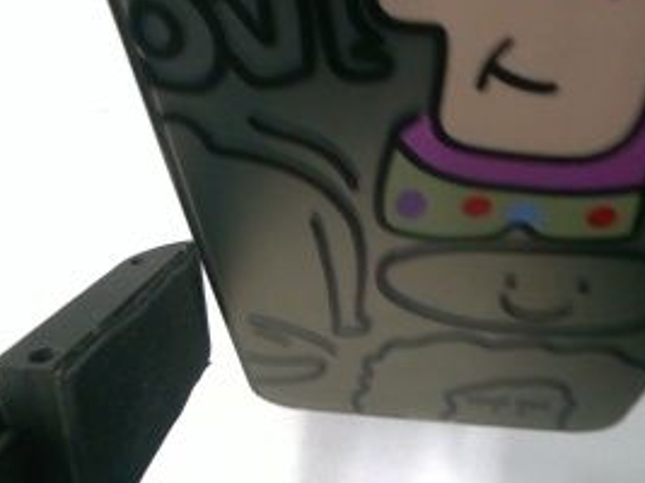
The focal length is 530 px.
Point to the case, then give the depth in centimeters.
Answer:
(421,242), 6.6 centimeters

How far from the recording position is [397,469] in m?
0.151

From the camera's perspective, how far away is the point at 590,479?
142 mm

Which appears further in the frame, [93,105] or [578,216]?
[93,105]

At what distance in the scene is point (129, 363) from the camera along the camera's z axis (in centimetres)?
7.1

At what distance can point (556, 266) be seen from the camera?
6.5cm

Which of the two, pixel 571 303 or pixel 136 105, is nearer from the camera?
pixel 571 303

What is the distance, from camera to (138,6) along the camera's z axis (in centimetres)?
5.3

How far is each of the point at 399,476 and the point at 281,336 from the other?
87 millimetres

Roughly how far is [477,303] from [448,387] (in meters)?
0.024

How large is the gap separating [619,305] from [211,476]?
0.130m

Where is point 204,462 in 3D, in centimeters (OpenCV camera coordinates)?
(-3.4, 6.4, 15.9)

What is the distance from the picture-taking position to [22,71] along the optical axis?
0.188 m

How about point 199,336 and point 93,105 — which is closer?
point 199,336

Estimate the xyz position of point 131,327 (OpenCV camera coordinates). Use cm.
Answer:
(-2.4, 1.1, 7.1)

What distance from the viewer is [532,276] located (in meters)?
0.067

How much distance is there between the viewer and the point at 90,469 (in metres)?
0.067
